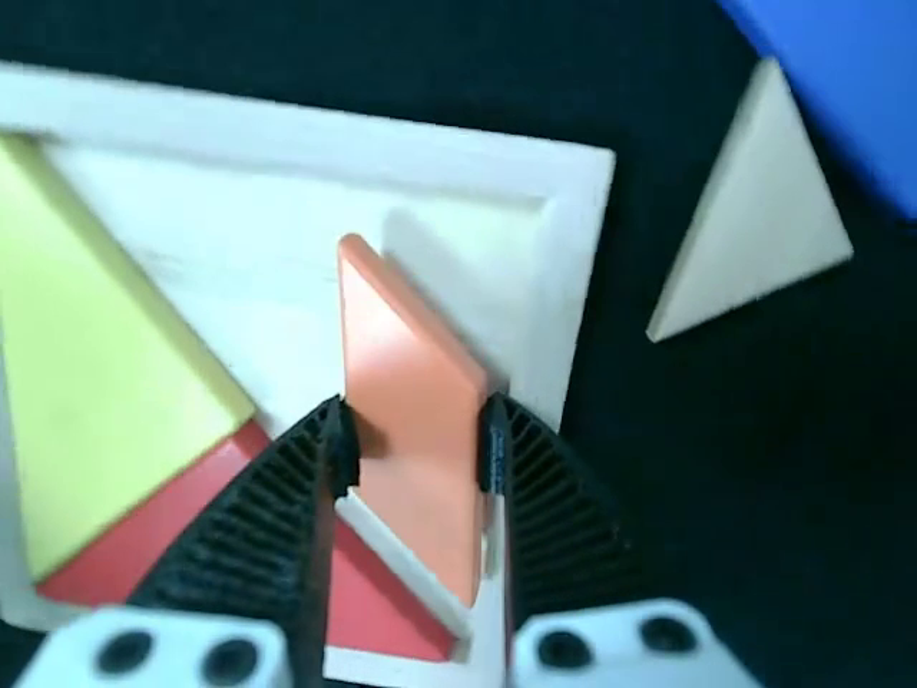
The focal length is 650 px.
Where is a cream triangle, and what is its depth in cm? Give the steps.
Location: (752, 215)
Opposite edges: (702, 196), (850, 257)
Span in pixels = √((850 - 702)² + (257 - 196)²) = 160 px
Actual span ≈ 2.8 cm
Depth = focal length × actual span / span in pixels = 650 × 2.8 / 160 = 11.4 cm
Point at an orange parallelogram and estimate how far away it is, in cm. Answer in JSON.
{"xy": [404, 337], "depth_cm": 12.3}
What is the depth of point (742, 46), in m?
0.111
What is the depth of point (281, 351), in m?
0.142
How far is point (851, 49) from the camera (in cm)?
10.6
